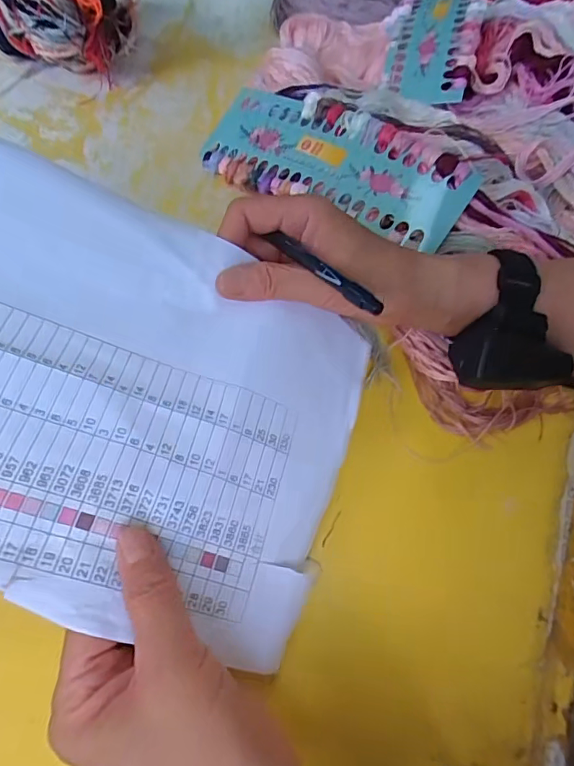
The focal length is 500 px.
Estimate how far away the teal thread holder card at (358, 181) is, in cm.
42.1
